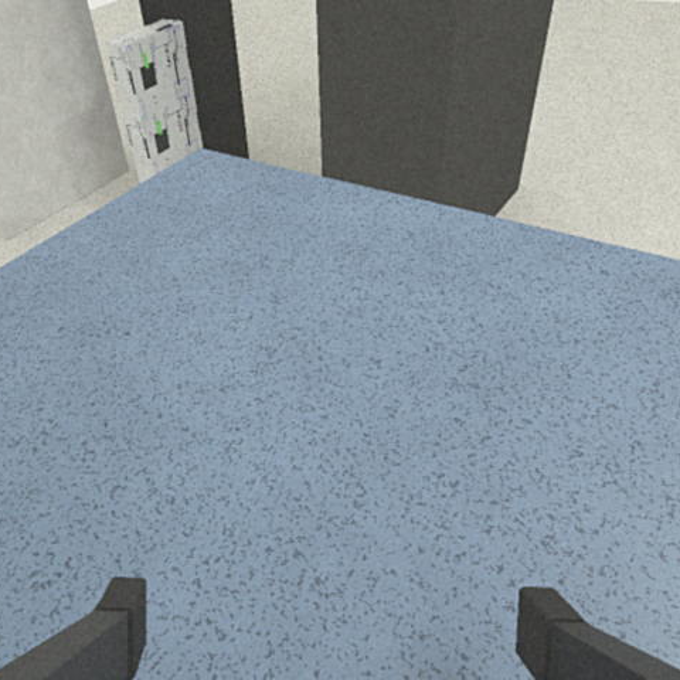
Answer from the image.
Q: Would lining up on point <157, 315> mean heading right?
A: No.
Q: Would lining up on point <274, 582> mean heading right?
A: No.
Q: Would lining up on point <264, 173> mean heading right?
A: No.
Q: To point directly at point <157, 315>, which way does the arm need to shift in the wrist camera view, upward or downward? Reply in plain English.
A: Up from the camera's view.
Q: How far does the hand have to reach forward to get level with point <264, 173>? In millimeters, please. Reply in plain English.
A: Still 312mm.
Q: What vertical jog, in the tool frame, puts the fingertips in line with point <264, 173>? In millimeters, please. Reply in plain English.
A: Should be 176mm up.
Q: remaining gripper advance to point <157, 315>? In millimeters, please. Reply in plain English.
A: Something like 182mm.
